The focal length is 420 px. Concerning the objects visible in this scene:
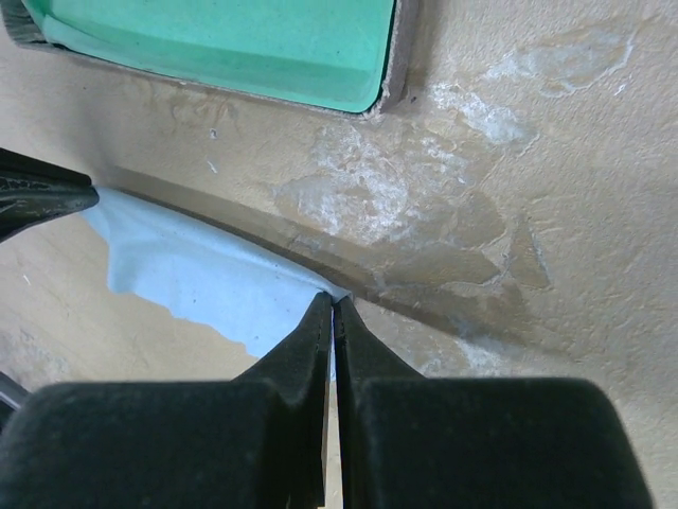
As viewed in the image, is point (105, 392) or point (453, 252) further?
point (453, 252)

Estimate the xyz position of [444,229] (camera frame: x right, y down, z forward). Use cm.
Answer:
(3.1, -1.0, 13.2)

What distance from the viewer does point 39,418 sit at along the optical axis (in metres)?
0.035

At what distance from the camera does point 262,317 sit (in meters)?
0.184

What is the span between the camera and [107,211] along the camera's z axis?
199 millimetres

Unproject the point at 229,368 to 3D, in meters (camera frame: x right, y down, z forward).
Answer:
(-0.060, 0.056, 0.214)

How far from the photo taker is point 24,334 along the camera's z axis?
1.052ft

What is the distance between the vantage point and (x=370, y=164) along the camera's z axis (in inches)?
5.30

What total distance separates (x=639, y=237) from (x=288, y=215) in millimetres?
111

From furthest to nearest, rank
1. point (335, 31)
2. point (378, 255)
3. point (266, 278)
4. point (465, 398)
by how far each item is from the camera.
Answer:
point (266, 278)
point (378, 255)
point (335, 31)
point (465, 398)

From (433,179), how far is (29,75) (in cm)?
20.0

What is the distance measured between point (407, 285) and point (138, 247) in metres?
0.136

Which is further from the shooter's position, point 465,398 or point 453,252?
point 453,252

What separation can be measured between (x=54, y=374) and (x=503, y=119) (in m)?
0.370

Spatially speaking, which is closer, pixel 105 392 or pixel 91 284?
pixel 105 392

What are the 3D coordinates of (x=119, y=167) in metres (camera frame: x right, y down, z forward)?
(-0.105, -0.043, 0.191)

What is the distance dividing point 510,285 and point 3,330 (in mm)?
395

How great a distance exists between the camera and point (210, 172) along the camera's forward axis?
167 mm

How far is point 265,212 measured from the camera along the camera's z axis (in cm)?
16.2

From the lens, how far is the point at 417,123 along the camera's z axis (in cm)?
12.3

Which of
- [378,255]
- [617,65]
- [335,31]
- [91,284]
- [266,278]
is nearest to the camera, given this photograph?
[617,65]

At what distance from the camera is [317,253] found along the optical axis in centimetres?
15.9
